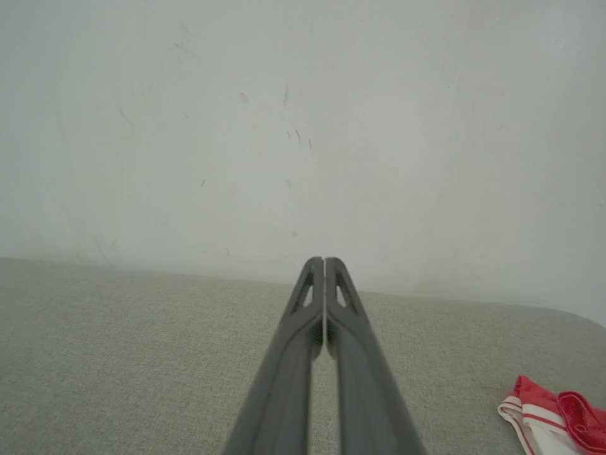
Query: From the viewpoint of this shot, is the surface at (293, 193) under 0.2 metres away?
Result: nope
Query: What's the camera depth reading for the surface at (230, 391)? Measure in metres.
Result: 0.276 metres
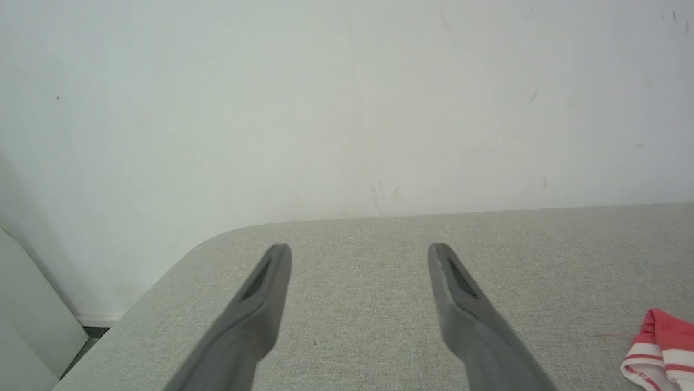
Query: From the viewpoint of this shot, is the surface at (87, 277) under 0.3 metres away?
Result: nope
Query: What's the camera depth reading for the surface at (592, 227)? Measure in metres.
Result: 0.323 metres
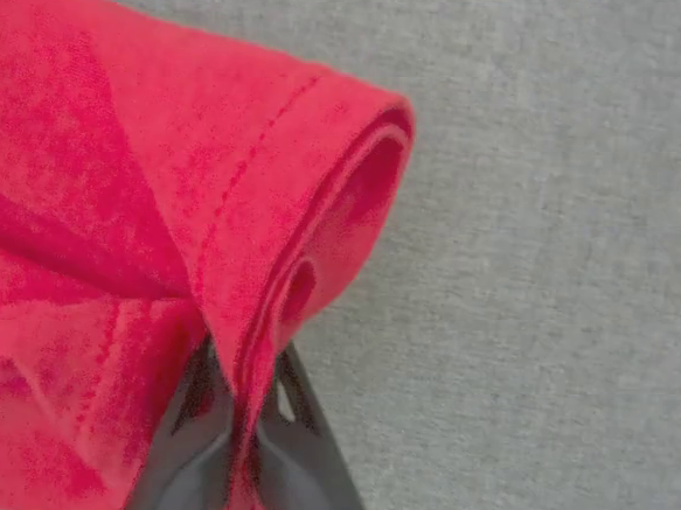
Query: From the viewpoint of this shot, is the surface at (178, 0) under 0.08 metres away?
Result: nope
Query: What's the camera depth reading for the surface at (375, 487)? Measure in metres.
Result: 0.162 metres
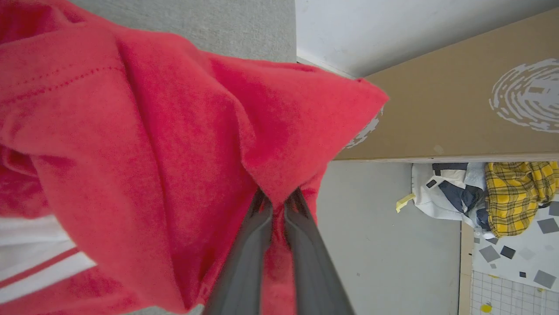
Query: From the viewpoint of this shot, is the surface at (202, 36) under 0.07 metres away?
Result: nope
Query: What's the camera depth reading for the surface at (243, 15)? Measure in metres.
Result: 0.188 metres
